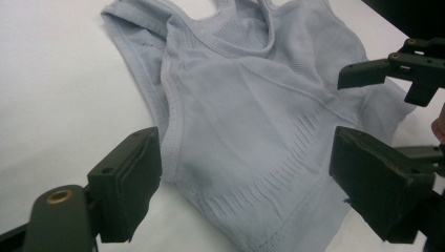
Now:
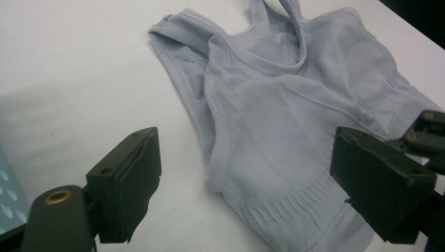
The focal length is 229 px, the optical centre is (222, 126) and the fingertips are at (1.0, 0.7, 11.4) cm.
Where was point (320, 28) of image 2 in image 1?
[288, 13]
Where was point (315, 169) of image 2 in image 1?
[279, 155]
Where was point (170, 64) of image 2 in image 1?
[126, 48]
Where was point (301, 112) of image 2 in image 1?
[265, 96]
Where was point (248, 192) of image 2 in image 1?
[203, 180]
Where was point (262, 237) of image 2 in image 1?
[221, 230]
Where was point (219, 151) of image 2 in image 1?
[171, 137]
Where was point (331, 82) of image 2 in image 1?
[297, 65]
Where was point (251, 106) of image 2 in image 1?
[209, 89]
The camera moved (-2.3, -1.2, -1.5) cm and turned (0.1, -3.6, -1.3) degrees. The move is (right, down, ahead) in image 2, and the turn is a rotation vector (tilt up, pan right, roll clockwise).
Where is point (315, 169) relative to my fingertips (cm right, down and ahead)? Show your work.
In image 1: (279, 155)
Lens distortion: small
Corrected for the turn = (279, 155) rotated by (-0.1, 3.6, 1.3) degrees = (294, 157)
Shift in x = 294 - 315 = -21 px
Pixels from centre = 294 - 222 = 72 px
Depth = (focal length * move right - pixels from centre * move ahead) / shift = (229 * (-2.3) - 72 * (-1.5)) / (-21) = (-526.7 - (-108)) / (-21) = -418.7 / (-21) = 19.9 cm
Right of the camera = (x - centre x) * depth / focal length = (315 - 222) * 19.9 / 229 = 8.1 cm
Down from the camera = (y - centre y) * depth / focal length = (169 - 126) * 19.9 / 229 = 3.7 cm
From the fingertips = (right, down, depth) - fingertips = (8.1, 3.7, 19.9) - (1.0, 0.7, 11.4) = (7.1, 3.0, 8.5) cm
Would the fingertips close on that exact spot? no
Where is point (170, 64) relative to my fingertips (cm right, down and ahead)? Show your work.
In image 1: (126, 48)
Lens distortion: small
Corrected for the turn = (126, 48) rotated by (-0.1, 3.6, 1.3) degrees = (144, 48)
Shift in x = 144 - 170 = -26 px
Pixels from centre = 144 - 222 = -78 px
Depth = (focal length * move right - pixels from centre * move ahead) / shift = (229 * (-2.3) - (-78) * (-1.5)) / (-26) = (-526.7 - 117) / (-26) = -643.7 / (-26) = 24.8 cm
Right of the camera = (x - centre x) * depth / focal length = (170 - 222) * 24.8 / 229 = -5.6 cm
Down from the camera = (y - centre y) * depth / focal length = (64 - 126) * 24.8 / 229 = -6.7 cm
From the fingertips = (right, down, depth) - fingertips = (-5.6, -6.7, 24.8) - (1.0, 0.7, 11.4) = (-6.6, -7.4, 13.4) cm
Would the fingertips close on that exact spot? no
